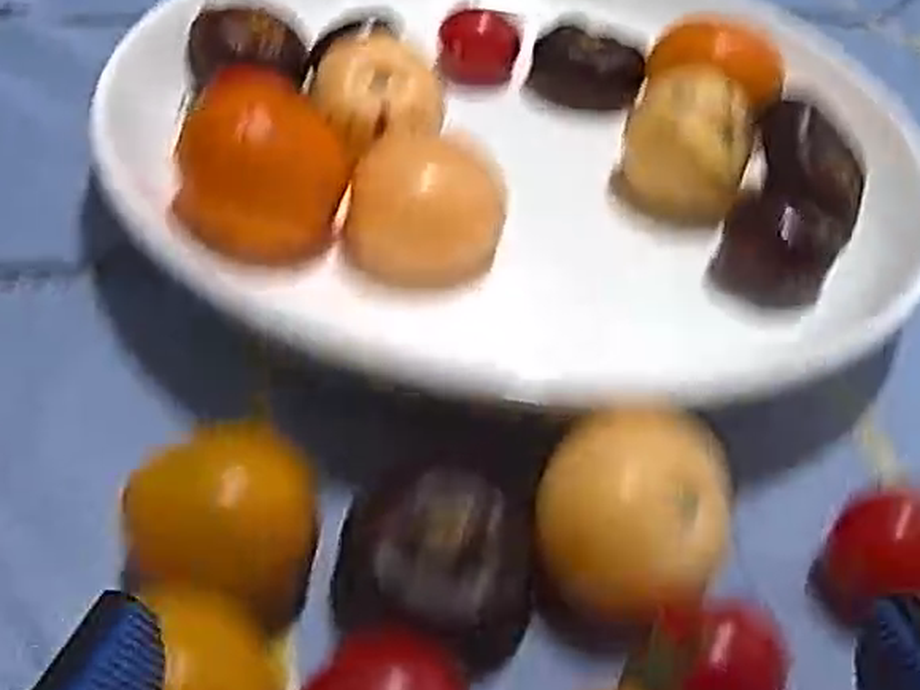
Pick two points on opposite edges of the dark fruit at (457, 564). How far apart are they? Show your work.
Physical size ≈ 3.9 cm
Edge pixels: (343, 524), (531, 590)
Size in the image = √((531 − 343)² + (590 − 524)²) = 199 px
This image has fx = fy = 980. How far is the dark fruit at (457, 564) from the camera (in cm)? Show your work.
Depth = focal length × physical size ÷ size in the image = 980 × 3.9 ÷ 199 = 19.2 cm
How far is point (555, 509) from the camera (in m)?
0.186
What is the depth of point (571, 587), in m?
0.186
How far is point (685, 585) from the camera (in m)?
0.187
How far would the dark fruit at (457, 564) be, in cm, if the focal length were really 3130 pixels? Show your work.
Depth = focal length × physical size ÷ size in the image = 3130 × 3.9 ÷ 199 = 61.3 cm
